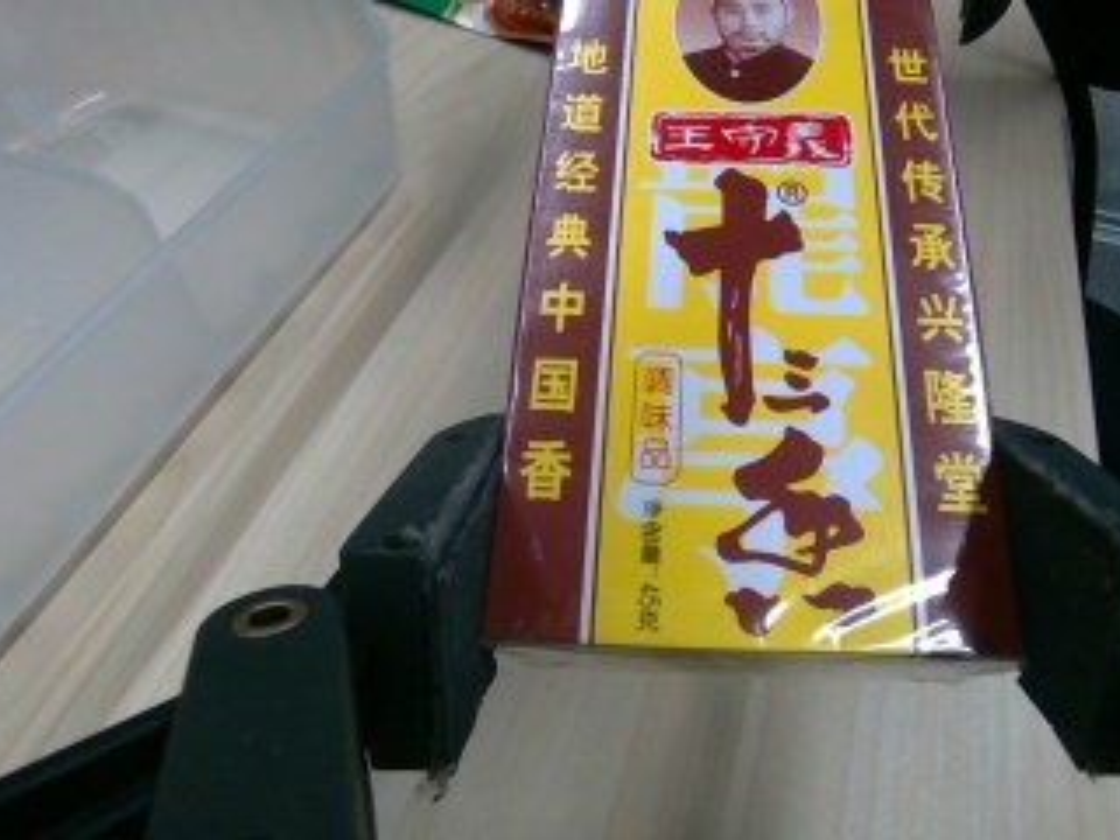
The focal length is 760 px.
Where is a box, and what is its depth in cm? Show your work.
Position in the image: (750, 498)
Edge pixels: (519, 336), (978, 336)
Apparent size = 978 - 519 = 459 px
Physical size ≈ 4.9 cm
Depth = focal length × physical size / apparent size = 760 × 4.9 / 459 = 8.1 cm
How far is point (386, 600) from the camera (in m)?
0.062
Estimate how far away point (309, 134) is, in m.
0.202
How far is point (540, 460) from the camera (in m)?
0.077
